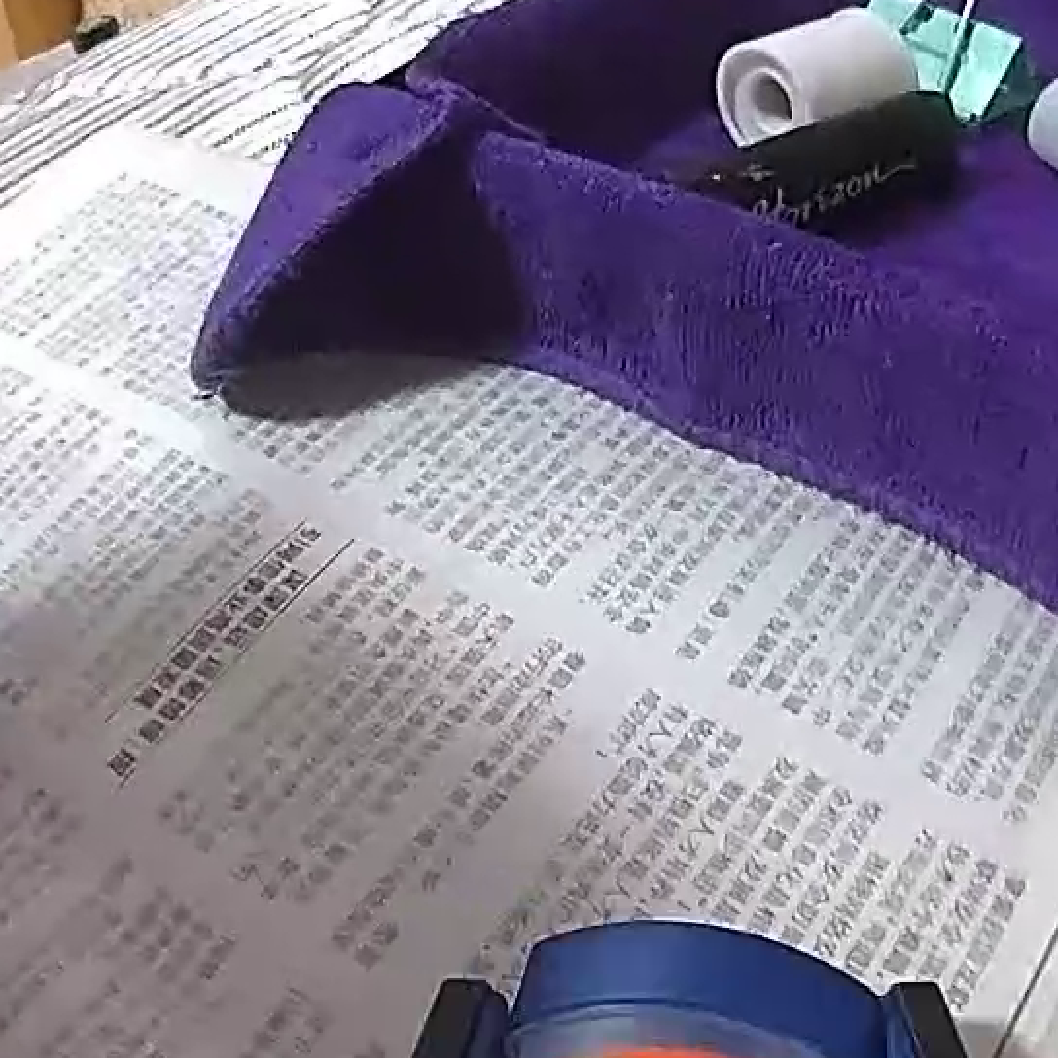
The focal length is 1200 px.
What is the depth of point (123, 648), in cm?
16.0
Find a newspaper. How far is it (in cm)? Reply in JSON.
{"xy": [411, 681], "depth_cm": 15.7}
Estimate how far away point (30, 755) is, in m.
0.149
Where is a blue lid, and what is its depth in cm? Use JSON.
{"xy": [724, 971], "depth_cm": 11.0}
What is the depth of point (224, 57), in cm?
29.0
